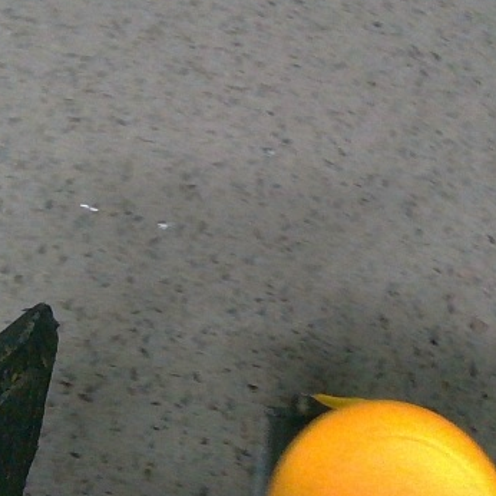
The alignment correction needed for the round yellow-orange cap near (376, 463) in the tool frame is 12 millimeters to the right and 5 millimeters down.
